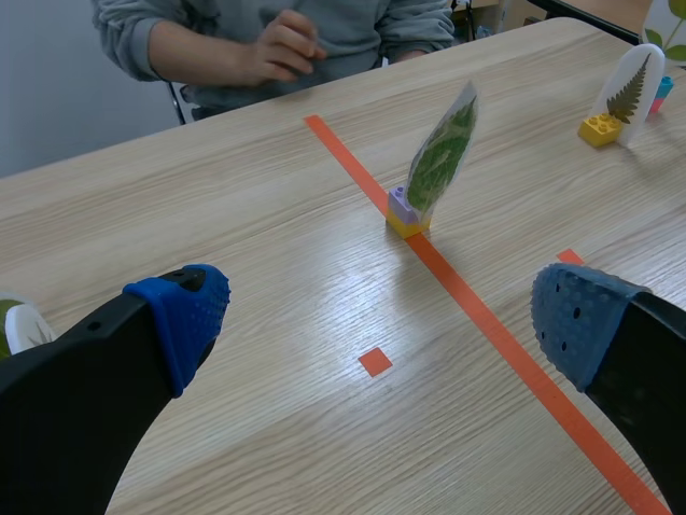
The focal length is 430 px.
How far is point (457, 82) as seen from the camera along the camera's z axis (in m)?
0.601

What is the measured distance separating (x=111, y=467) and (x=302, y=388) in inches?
9.89

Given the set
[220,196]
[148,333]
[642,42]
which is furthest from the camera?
[642,42]

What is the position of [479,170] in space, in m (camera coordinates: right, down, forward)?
(0.155, -0.098, 0.480)

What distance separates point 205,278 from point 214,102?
64.3 cm

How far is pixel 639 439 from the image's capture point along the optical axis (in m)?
0.084

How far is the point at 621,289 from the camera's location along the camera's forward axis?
0.276 ft

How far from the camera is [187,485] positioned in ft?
0.920

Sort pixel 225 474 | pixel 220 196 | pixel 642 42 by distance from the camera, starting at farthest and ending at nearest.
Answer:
pixel 642 42, pixel 220 196, pixel 225 474

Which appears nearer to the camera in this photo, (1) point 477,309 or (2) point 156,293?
(2) point 156,293

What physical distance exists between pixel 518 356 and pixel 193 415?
25.7 cm

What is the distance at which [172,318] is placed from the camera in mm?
93

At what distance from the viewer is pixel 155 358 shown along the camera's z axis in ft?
0.297

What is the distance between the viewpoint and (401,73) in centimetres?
61.4

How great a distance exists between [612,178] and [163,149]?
522mm

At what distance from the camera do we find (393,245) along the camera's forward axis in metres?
0.412

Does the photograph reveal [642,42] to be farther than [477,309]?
Yes

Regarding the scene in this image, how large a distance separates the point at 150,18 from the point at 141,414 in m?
0.673

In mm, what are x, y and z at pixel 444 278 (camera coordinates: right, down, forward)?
(93, 19, 386)

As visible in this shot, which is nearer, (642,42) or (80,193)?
(80,193)

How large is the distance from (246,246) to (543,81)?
1.605ft

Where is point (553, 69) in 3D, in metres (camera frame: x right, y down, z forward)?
(0.312, -0.279, 0.624)

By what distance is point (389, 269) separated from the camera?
15.48 inches
